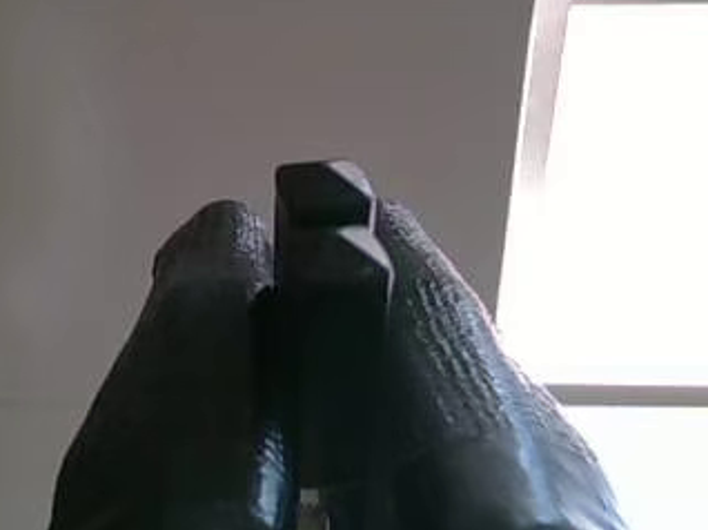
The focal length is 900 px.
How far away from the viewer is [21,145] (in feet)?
1.00

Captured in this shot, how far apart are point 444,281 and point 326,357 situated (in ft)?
0.04

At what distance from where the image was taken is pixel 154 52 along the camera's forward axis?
290 millimetres

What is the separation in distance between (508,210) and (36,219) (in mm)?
171

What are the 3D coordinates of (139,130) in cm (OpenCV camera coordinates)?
(-7.4, -4.7, 30.4)

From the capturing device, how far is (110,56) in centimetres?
29.0

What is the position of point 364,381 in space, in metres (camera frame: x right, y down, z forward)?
(0.001, 0.009, 0.071)

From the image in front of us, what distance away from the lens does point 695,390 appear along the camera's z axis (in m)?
0.56

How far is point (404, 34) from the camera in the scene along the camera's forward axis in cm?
29.5

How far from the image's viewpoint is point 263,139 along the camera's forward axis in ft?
1.01

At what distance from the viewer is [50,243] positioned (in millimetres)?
325

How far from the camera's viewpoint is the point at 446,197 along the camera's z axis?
32.9cm

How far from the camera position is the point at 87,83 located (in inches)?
11.58

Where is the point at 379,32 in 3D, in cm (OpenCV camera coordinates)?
(0.8, -7.6, 29.4)

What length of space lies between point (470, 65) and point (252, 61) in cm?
7.2
